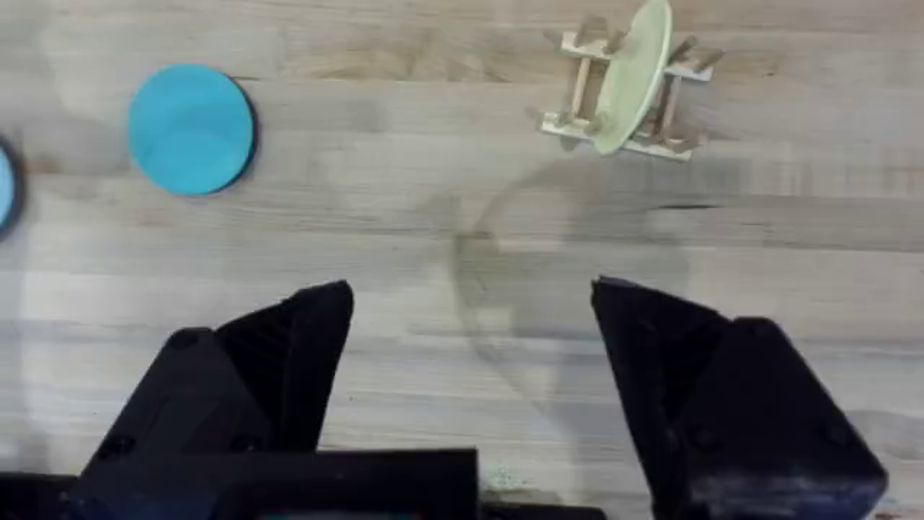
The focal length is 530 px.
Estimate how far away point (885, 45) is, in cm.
44.2
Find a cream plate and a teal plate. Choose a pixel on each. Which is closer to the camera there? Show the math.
Cream plate: pixel (635, 71), depth: about 37.2 cm
Teal plate: pixel (191, 127), depth: about 47.4 cm
Comparison: 37.2 < 47.4
Closer: cream plate
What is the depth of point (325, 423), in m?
0.491
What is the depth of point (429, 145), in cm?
46.8
